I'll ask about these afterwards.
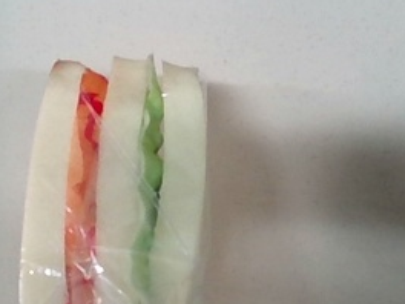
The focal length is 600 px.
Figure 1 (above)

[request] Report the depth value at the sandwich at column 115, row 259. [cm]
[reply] 14.3 cm
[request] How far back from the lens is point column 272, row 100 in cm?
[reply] 20.9 cm
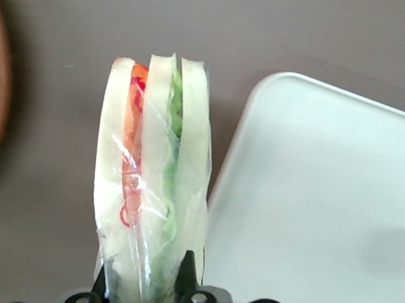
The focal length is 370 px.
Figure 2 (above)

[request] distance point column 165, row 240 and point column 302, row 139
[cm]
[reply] 24.3 cm
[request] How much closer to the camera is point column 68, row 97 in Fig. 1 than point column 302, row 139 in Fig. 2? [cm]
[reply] 17.9 cm
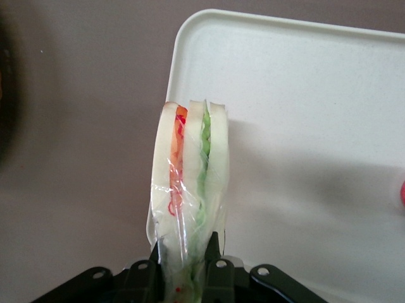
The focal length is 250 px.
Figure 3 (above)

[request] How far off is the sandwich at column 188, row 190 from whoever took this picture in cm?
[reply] 14.5 cm
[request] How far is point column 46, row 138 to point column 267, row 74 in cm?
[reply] 27.5 cm
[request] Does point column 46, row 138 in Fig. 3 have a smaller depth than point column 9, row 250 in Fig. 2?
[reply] yes
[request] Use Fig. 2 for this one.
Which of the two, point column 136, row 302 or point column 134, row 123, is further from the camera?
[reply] point column 134, row 123
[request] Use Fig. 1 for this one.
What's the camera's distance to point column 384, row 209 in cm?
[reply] 21.1 cm
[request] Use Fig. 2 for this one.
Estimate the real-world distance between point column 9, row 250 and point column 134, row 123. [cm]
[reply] 31.5 cm
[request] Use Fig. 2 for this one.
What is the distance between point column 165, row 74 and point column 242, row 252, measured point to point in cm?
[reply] 26.0 cm
